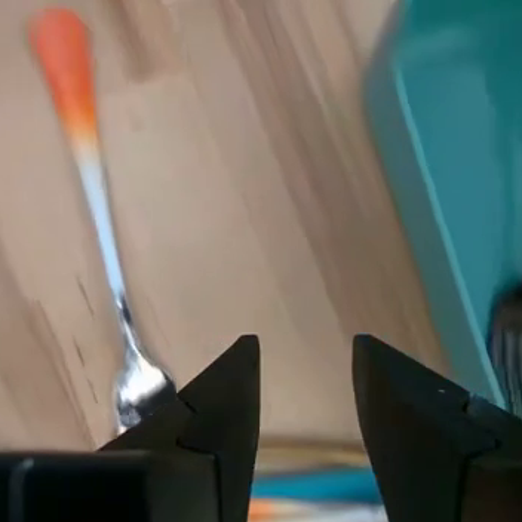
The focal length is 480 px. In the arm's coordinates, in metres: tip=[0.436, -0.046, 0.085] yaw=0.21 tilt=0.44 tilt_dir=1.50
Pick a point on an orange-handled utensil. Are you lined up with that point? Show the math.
Orange-handled utensil: pixel (144, 386)
Spot straight below the gripper: (266, 329)
Gap right in the picture ≈ -0.048 m
Gap up in the picture ≈ -0.023 m
Picture right, in the arm's axes = (cos(yaw), sin(yaw)) = (cos(0.21), sin(0.21)) = (0.978, 0.208)
Picture up, in the arm's axes = (-sin(yaw), cos(yaw)) = (-0.208, 0.978)
Move = gap right * picture right + gap up * picture up = -0.048 * (0.978, 0.208) + (-0.023) * (-0.208, 0.978) = (-0.042, -0.032) m
New position = tip + move = (0.436, -0.046) + (-0.042, -0.032) = (0.394, -0.078) m
Distance to move = sqrt((-0.042)^2 + (-0.032)^2) = 0.053 m
Lined up (within 0.02 m)? 0.053 >= 0.02, so no
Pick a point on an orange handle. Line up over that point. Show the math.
Orange handle: pixel (58, 28)
Spot straight below the gripper: (266, 329)
Gap right in the picture ≈ -0.083 m
Gap up in the picture ≈ 0.116 m
Picture right, in the arm's axes = (cos(yaw), sin(yaw)) = (cos(0.21), sin(0.21)) = (0.978, 0.208)
Picture up, in the arm's axes = (-sin(yaw), cos(yaw)) = (-0.208, 0.978)
Move = gap right * picture right + gap up * picture up = -0.083 * (0.978, 0.208) + 0.116 * (-0.208, 0.978) = (-0.105, 0.096) m
New position = tip + move = (0.436, -0.046) + (-0.105, 0.096) = (0.331, 0.050) m
Distance to move = sqrt((-0.105)^2 + 0.096^2) = 0.142 m
Lined up to begin with (within 0.02 m)? 0.142 >= 0.02, so no
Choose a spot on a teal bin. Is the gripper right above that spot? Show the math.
Teal bin: pixel (476, 74)
Spot straight below the gripper: (266, 329)
Gap right in the picture ≈ 0.092 m
Gap up in the picture ≈ 0.111 m
Picture right, in the arm's axes = (cos(yaw), sin(yaw)) = (cos(0.21), sin(0.21)) = (0.978, 0.208)
Picture up, in the arm's axes = (-sin(yaw), cos(yaw)) = (-0.208, 0.978)
Move = gap right * picture right + gap up * picture up = 0.092 * (0.978, 0.208) + 0.111 * (-0.208, 0.978) = (0.067, 0.128) m
New position = tip + move = (0.436, -0.046) + (0.067, 0.128) = (0.503, 0.082) m
Distance to move = sqrt(0.067^2 + 0.128^2) = 0.144 m
Lined up (within 0.02 m)? 0.144 >= 0.02, so no
